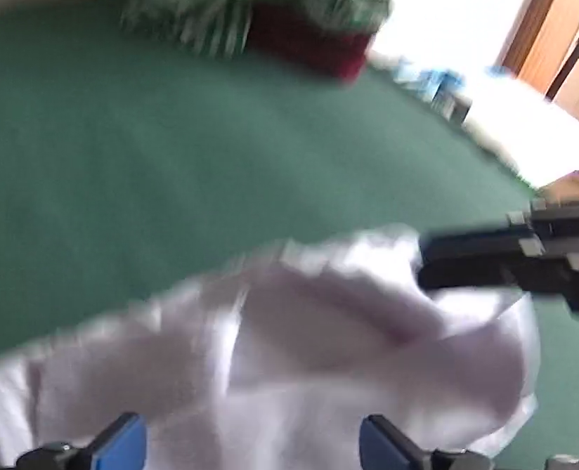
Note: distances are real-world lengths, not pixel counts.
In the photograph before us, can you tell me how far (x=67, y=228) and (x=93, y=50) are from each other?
0.986ft

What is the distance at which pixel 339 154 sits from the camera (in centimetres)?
45.6

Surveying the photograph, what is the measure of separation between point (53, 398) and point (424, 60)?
1205mm

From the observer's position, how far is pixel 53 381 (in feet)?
0.548

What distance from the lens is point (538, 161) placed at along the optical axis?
0.926 meters

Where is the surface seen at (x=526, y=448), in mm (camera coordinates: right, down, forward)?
(141, 120, 263)

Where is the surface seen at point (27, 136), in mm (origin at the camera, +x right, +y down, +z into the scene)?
(-202, -82, 367)

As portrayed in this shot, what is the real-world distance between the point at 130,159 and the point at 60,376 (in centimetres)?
23.3

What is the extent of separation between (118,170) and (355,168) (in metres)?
0.198

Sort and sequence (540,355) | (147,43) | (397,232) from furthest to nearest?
(147,43) → (397,232) → (540,355)

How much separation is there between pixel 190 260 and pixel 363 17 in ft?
1.380

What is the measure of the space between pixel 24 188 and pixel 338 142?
275mm

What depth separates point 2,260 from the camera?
26.9cm

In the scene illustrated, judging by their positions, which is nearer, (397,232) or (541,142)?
(397,232)

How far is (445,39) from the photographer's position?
121.0 centimetres

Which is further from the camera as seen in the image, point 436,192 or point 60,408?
point 436,192

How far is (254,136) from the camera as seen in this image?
0.442 metres

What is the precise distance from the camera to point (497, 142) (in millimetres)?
921

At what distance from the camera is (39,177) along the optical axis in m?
0.333

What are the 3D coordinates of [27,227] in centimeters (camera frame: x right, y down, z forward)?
(-16.1, -0.8, 29.5)

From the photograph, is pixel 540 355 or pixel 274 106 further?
pixel 274 106

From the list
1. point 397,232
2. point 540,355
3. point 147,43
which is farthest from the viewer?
point 147,43

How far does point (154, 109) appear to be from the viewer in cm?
44.2
